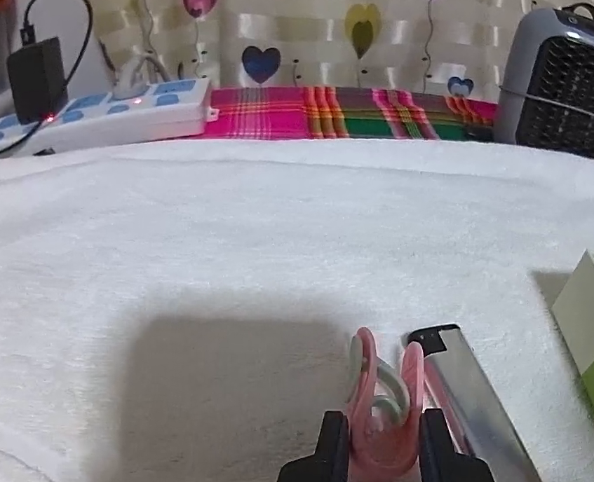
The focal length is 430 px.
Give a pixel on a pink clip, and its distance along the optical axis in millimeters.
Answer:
(384, 397), 129 millimeters

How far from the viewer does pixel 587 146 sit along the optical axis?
0.265 metres

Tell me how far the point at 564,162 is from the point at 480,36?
31.0cm

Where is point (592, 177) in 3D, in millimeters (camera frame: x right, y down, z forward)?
(202, -53, 250)

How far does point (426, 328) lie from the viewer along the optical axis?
152mm

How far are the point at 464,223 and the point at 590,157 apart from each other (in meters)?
0.155

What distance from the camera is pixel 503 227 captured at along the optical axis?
0.210m

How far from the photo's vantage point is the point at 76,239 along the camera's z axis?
0.200 m

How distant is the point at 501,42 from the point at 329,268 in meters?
0.495

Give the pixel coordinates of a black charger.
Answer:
(38,78)

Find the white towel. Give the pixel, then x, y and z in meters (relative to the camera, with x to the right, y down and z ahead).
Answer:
[170,271], at (-0.055, 0.012, 0.182)

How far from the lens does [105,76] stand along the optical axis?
514 mm

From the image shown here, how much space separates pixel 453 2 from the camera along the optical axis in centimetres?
44.2

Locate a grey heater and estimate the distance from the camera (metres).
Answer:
[581,85], 0.246 metres

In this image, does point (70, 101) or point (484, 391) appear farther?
point (70, 101)

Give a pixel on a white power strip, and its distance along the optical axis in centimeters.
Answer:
[114, 120], 30.6 centimeters

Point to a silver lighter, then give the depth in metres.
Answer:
(475,408), 0.126 metres

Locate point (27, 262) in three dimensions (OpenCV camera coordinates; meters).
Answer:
(-0.138, 0.004, 0.188)

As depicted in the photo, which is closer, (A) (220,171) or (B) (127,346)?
(B) (127,346)

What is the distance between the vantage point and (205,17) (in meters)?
0.520

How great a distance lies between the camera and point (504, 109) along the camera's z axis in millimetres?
286

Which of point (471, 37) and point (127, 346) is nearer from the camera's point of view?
point (127, 346)

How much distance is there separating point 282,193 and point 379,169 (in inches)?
2.35
